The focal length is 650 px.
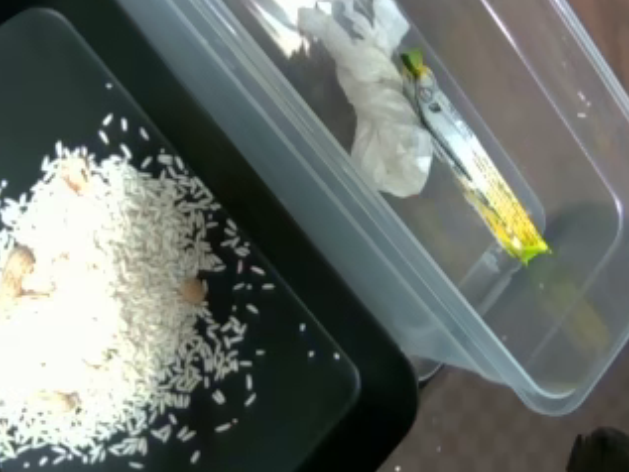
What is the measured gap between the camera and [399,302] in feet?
0.931

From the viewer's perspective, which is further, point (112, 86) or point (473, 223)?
point (473, 223)

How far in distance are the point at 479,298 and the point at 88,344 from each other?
0.674 feet

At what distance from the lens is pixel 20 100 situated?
0.277 meters

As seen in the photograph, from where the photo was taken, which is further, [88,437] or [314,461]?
[314,461]

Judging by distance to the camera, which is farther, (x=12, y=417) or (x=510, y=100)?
(x=510, y=100)

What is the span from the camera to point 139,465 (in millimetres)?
290

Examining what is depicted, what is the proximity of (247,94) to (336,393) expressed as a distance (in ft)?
0.559

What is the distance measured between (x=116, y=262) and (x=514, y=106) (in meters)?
0.212

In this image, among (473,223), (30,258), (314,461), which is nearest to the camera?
(30,258)

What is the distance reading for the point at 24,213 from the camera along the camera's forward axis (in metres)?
0.274

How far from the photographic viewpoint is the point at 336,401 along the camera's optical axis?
0.335m

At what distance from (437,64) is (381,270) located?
0.140m

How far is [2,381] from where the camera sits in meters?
0.266

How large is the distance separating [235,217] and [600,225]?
18.4cm

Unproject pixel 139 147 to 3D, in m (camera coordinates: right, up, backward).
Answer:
(-0.082, 0.041, -0.298)

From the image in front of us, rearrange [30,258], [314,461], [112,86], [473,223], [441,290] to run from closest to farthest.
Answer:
[441,290]
[30,258]
[112,86]
[314,461]
[473,223]

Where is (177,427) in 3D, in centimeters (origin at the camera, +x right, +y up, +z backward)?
(-6.4, -9.0, -29.8)

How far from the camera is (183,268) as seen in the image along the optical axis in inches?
11.95

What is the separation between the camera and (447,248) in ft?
1.148

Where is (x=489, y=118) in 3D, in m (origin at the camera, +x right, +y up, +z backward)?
(0.094, 0.064, -0.354)

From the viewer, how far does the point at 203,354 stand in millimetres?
305

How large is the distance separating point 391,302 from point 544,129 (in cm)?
12.3
